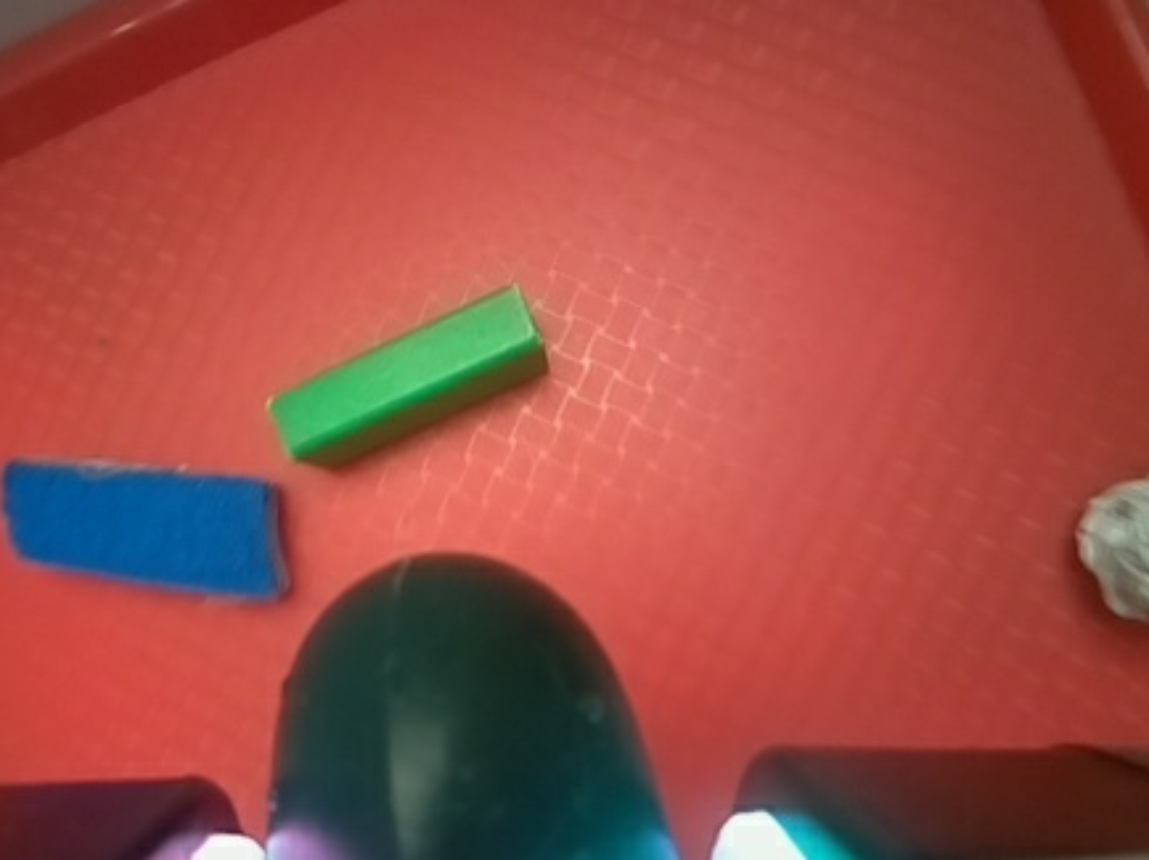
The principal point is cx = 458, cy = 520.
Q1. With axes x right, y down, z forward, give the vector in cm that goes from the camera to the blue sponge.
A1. [-7.7, 0.2, 21.4]

